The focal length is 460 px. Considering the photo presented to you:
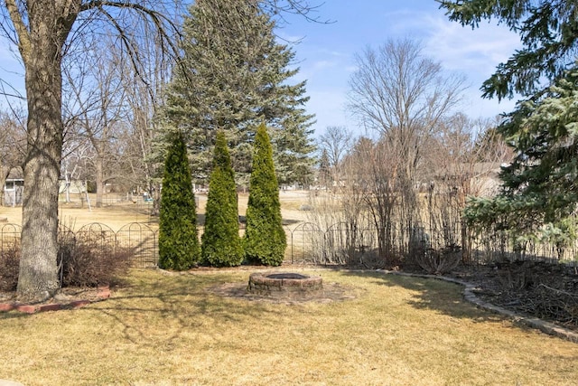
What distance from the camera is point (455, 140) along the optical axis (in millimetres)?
10828

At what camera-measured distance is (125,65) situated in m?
8.05

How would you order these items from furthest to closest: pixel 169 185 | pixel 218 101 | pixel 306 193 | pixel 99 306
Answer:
pixel 218 101 → pixel 306 193 → pixel 169 185 → pixel 99 306

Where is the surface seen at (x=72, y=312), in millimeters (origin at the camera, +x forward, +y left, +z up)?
(5781, 2719, -1498)

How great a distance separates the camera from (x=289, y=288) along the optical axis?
23.2 feet

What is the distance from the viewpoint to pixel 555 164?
16.5 feet

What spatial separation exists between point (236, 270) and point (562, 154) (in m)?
6.67

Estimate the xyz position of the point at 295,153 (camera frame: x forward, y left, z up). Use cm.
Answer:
(2028, -30, 175)

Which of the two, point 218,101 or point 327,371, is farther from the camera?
point 218,101

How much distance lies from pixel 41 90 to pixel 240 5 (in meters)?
3.18

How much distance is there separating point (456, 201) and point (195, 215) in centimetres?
577

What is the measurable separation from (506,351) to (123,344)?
378 centimetres

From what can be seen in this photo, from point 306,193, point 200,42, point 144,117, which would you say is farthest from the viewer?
point 144,117

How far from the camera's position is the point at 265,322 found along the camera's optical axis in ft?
18.3

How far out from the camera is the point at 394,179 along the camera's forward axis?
10305 mm

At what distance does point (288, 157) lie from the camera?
771 inches

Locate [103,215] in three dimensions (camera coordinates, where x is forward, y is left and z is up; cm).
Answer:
(2639, 1065, -130)

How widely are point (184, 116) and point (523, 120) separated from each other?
16.1 meters

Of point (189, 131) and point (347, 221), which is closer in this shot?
point (347, 221)

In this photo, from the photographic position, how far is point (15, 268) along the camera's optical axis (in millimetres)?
6742

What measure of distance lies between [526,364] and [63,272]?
627 centimetres

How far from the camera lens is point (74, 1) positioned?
612 cm

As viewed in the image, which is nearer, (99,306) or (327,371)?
(327,371)
